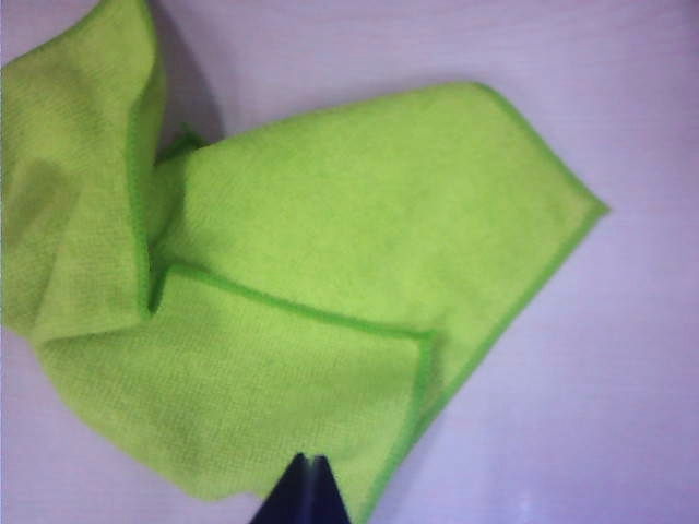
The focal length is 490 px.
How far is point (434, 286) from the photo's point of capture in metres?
0.219

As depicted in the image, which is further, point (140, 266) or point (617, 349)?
point (617, 349)

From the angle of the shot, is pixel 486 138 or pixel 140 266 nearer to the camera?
pixel 140 266

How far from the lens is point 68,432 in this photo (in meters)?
0.218

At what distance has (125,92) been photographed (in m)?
0.188

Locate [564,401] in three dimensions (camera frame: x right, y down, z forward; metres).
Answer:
(0.095, 0.064, 0.230)

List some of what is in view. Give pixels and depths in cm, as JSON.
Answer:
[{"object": "rag", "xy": [294, 318], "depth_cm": 21.0}]

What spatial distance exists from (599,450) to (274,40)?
23.7cm

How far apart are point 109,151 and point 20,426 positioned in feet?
0.430

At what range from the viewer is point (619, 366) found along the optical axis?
0.759 ft

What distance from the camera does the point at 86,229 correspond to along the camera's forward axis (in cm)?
17.4

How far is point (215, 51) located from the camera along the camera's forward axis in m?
0.216

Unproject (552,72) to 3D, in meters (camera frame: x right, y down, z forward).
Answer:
(0.087, -0.086, 0.226)

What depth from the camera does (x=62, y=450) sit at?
0.218 metres

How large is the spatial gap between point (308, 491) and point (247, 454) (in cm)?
12.5

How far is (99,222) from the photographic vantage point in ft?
0.574

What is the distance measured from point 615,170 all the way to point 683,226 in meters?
0.042
